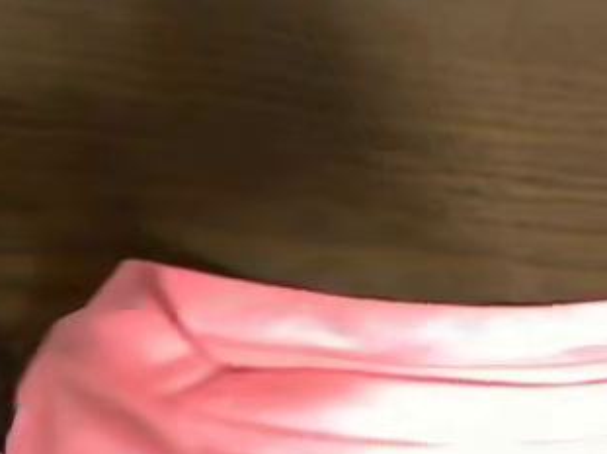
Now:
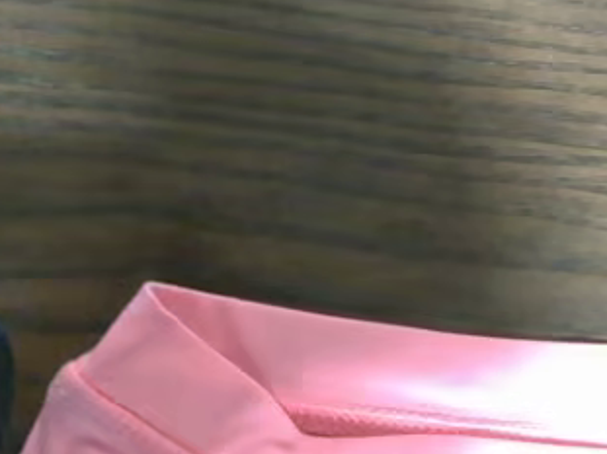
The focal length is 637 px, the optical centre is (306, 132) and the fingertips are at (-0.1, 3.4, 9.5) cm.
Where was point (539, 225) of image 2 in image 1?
[412, 217]
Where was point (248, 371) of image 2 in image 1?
[188, 324]
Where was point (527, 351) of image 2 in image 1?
[402, 311]
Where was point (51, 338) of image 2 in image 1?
[48, 298]
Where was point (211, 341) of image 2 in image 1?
[164, 303]
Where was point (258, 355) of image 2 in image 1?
[197, 312]
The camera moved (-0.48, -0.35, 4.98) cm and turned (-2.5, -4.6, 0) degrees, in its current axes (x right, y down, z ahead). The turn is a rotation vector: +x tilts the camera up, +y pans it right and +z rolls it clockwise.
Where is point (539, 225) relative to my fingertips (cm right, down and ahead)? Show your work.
In image 1: (412, 217)
Lens distortion: small
Without the rotation = (412, 217) rotated by (2.5, 4.6, 0) degrees = (465, 190)
Disparity in x = 465 - 539 = -74 px
Pixels from centre = 465 - 306 = 159 px
Depth = (focal length * move right - pixels from centre * move ahead) / disparity = (637 * (-0.48) - 159 * 4.98) / (-74) = (-305.76 - 791.82) / (-74) = -1097.58 / (-74) = 14.8 cm
Right of the camera = (x - centre x) * depth / focal length = (539 - 306) * 14.8 / 637 = 5.4 cm
Down from the camera = (y - centre y) * depth / focal length = (225 - 132) * 14.8 / 637 = 2.2 cm
Offset = (right, down, depth) - fingertips = (5.4, 2.2, 14.8) - (-0.1, 3.4, 9.5) = (5.5, -1.2, 5.3) cm
Would closing now pinch that exact spot? no
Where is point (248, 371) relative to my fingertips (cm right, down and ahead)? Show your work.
In image 1: (188, 324)
Lens distortion: small
Without the rotation = (188, 324) rotated by (2.5, 4.6, 0) degrees = (241, 292)
Disparity in y = 292 - 371 = -79 px
Pixels from centre = 292 - 132 = 160 px
Depth = (focal length * move down - pixels from centre * move ahead) / disparity = (637 * (-0.35) - 160 * 4.98) / (-79) = (-222.95 - 796.8) / (-79) = -1019.75 / (-79) = 12.9 cm
Right of the camera = (x - centre x) * depth / focal length = (248 - 306) * 12.9 / 637 = -1.2 cm
Down from the camera = (y - centre y) * depth / focal length = (371 - 132) * 12.9 / 637 = 4.8 cm
Offset = (right, down, depth) - fingertips = (-1.2, 4.8, 12.9) - (-0.1, 3.4, 9.5) = (-1.1, 1.4, 3.4) cm
Would closing now pinch that exact spot? no
